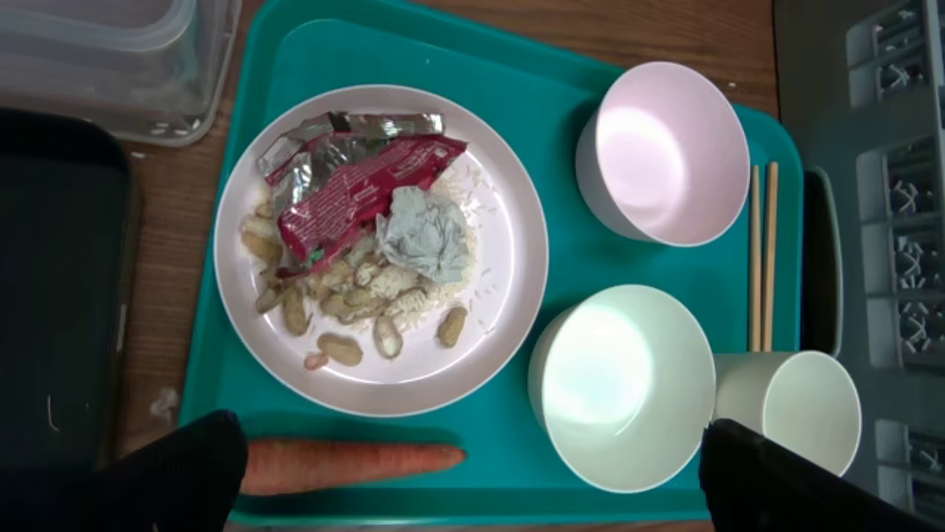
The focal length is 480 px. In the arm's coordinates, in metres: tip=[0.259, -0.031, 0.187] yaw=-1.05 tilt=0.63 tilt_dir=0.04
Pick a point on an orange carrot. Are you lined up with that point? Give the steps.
Orange carrot: at (356, 464)
Spot straight below the gripper: (366, 355)
Error right in the picture ≈ -0.005 m
Error up in the picture ≈ -0.056 m
Picture right, in the arm's axes = (cos(yaw), sin(yaw)) = (cos(-1.05), sin(-1.05)) = (0.498, -0.867)
Picture up, in the arm's axes = (-sin(yaw), cos(yaw)) = (0.867, 0.498)
Move = error right × picture right + error up × picture up = -0.005 × (0.498, -0.867) + (-0.056) × (0.867, 0.498) = (-0.051, -0.024) m
New position = tip + move = (0.259, -0.031) + (-0.051, -0.024) = (0.208, -0.055) m
Distance to move = √((-0.051)² + (-0.024)²) = 0.056 m
Lined up (within 0.02 m)? 0.056 ≥ 0.02, so no
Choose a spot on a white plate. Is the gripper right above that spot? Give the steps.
White plate: at (502, 253)
Spot straight below the gripper: (366, 355)
Error right in the picture ≈ 0.082 m
Error up in the picture ≈ 0.063 m
Picture right, in the arm's axes = (cos(yaw), sin(yaw)) = (cos(-1.05), sin(-1.05)) = (0.498, -0.867)
Picture up, in the arm's axes = (-sin(yaw), cos(yaw)) = (0.867, 0.498)
Move = error right × picture right + error up × picture up = 0.082 × (0.498, -0.867) + 0.063 × (0.867, 0.498) = (0.095, -0.040) m
New position = tip + move = (0.259, -0.031) + (0.095, -0.040) = (0.354, -0.071) m
Distance to move = √(0.095² + (-0.040)²) = 0.103 m
Lined up (within 0.02 m)? 0.103 ≥ 0.02, so no
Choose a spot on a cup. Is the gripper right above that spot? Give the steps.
Cup: at (805, 414)
Spot straight below the gripper: (366, 355)
Error right in the picture ≈ 0.264 m
Error up in the picture ≈ -0.037 m
Picture right, in the arm's axes = (cos(yaw), sin(yaw)) = (cos(-1.05), sin(-1.05)) = (0.498, -0.867)
Picture up, in the arm's axes = (-sin(yaw), cos(yaw)) = (0.867, 0.498)
Move = error right × picture right + error up × picture up = 0.264 × (0.498, -0.867) + (-0.037) × (0.867, 0.498) = (0.099, -0.247) m
New position = tip + move = (0.259, -0.031) + (0.099, -0.247) = (0.358, -0.278) m
Distance to move = √(0.099² + (-0.247)²) = 0.266 m
Lined up (within 0.02 m)? 0.266 ≥ 0.02, so no
